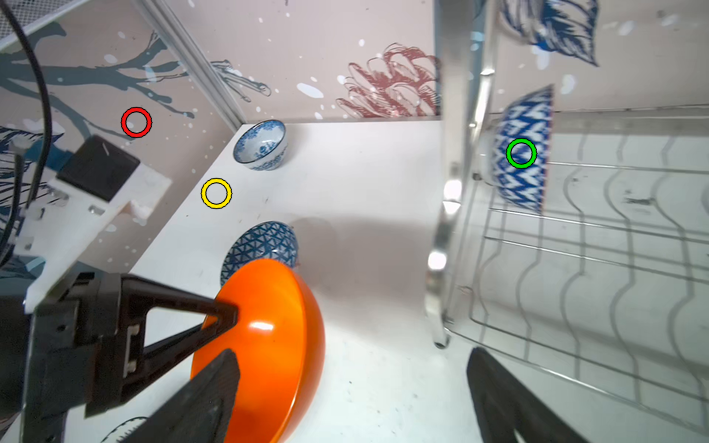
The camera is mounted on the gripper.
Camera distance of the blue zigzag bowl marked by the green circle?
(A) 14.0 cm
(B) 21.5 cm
B
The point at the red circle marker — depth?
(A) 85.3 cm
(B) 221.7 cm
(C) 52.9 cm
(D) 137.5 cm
C
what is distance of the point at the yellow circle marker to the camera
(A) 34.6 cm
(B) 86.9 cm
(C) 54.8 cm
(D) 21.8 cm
C
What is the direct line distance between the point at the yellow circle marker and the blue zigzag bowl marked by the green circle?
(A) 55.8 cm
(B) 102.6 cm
A
